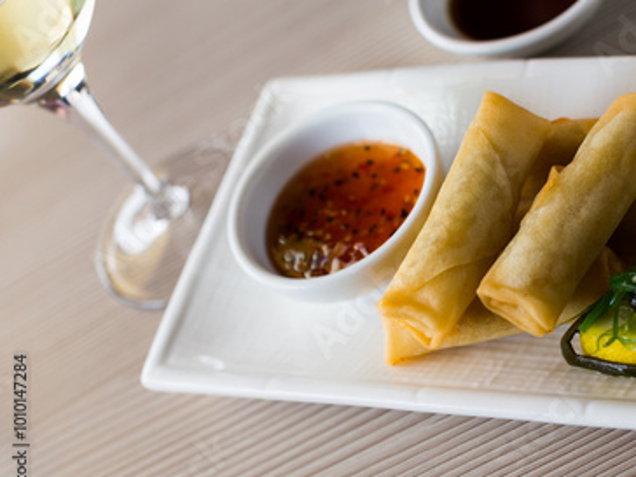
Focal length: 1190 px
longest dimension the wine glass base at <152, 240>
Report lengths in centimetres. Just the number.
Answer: 7.4
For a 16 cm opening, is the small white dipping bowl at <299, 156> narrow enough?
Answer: yes
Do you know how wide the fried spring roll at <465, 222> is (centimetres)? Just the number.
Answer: 2.6
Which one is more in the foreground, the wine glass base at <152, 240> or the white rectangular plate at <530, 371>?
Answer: white rectangular plate
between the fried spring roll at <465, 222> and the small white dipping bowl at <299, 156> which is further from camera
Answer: small white dipping bowl
